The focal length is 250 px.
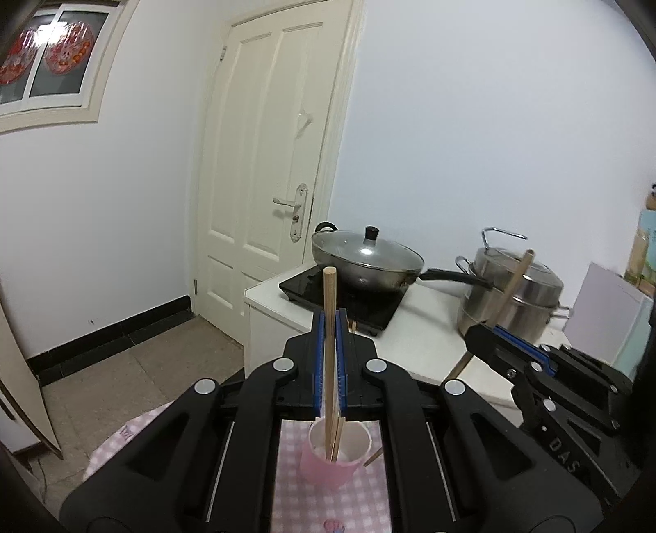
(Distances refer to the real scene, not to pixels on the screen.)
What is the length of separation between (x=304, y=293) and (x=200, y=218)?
44.97 inches

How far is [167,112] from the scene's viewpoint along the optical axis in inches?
42.45

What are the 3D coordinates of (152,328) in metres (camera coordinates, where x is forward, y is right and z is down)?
(1.335, -1.190, 0.506)

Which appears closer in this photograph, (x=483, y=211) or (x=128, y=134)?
(x=483, y=211)

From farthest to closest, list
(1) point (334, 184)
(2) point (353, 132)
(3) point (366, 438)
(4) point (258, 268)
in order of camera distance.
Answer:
(4) point (258, 268), (1) point (334, 184), (2) point (353, 132), (3) point (366, 438)

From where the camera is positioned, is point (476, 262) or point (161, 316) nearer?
point (476, 262)

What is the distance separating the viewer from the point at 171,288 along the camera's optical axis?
1493 millimetres

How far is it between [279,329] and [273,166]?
786 mm

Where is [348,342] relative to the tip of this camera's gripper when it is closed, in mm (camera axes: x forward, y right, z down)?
(-39, 7, -1)

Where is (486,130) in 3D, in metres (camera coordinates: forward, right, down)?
(0.675, 0.533, -0.419)

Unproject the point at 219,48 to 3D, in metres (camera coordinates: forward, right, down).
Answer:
(1.097, -0.703, -1.287)

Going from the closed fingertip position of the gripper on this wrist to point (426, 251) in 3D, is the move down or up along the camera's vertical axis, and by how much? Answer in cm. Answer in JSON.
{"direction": "up", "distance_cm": 4.0}

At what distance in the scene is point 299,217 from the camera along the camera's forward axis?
1071 mm

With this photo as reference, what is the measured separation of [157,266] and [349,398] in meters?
1.705

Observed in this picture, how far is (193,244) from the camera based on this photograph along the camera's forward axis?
1.499 meters

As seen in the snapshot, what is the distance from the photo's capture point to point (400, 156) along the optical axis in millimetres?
837

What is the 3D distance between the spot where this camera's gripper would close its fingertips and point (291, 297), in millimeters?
497

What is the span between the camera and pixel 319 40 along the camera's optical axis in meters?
0.854

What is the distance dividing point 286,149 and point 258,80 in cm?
46.4

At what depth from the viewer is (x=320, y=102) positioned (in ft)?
3.027

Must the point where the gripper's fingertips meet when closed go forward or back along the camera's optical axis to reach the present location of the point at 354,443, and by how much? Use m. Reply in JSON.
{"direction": "forward", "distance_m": 0.139}

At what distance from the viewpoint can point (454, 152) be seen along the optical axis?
0.747m

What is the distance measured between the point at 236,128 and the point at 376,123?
0.761 metres

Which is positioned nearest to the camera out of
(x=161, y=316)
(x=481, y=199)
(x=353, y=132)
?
(x=481, y=199)

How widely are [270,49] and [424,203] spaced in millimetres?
1091

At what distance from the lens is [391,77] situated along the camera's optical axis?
775 mm
